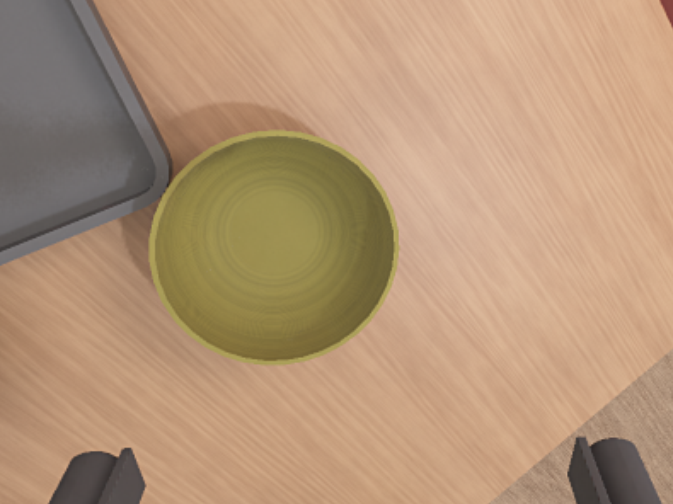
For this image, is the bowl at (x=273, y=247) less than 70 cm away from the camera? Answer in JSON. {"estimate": true}
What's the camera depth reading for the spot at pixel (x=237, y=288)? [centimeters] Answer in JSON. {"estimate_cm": 37.5}
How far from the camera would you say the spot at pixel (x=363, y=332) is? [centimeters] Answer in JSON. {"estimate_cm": 40.9}
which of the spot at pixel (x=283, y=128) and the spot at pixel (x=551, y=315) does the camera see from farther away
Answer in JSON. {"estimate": "spot at pixel (x=551, y=315)"}
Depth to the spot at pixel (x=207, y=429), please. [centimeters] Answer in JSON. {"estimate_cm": 41.0}
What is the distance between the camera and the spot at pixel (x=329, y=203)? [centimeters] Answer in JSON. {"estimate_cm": 37.1}
